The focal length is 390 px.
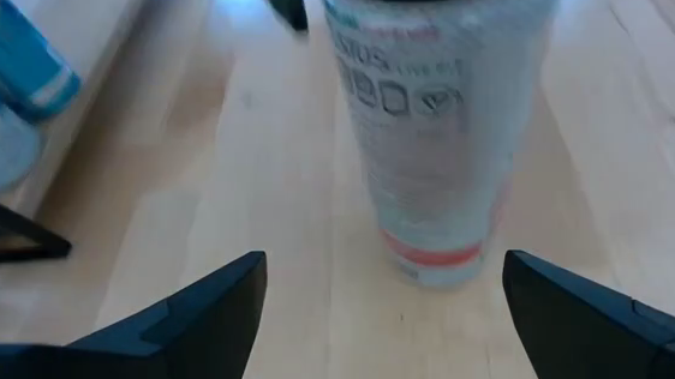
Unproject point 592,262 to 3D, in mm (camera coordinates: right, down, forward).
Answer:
(126, 36, 188)

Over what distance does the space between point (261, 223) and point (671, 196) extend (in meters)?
0.23

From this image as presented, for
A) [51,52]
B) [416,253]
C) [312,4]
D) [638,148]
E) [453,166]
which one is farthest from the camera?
[312,4]

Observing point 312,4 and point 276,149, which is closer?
point 276,149

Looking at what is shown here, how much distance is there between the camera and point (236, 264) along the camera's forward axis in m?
0.10

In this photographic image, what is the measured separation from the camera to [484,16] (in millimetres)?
83

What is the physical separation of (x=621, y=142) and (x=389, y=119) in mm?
188

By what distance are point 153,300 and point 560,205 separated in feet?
0.77

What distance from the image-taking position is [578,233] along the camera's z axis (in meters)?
0.20

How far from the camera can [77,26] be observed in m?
0.34

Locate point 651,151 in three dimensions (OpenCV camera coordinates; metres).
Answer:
(0.177, -0.021, 0.215)

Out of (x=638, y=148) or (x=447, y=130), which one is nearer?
(x=447, y=130)

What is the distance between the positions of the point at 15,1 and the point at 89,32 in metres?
0.14

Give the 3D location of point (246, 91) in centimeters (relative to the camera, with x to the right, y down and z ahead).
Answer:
(-7.2, -7.8, 31.3)

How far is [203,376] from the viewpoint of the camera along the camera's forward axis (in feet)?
0.23

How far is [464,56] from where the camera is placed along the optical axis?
90mm

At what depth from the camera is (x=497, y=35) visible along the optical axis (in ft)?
0.28

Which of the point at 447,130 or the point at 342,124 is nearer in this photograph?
the point at 447,130

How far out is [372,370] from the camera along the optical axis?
180 millimetres

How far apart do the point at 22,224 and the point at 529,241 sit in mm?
284

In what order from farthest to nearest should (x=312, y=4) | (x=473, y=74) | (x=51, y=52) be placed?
(x=312, y=4)
(x=51, y=52)
(x=473, y=74)

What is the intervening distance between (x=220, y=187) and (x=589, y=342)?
0.754ft

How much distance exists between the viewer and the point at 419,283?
0.647 feet
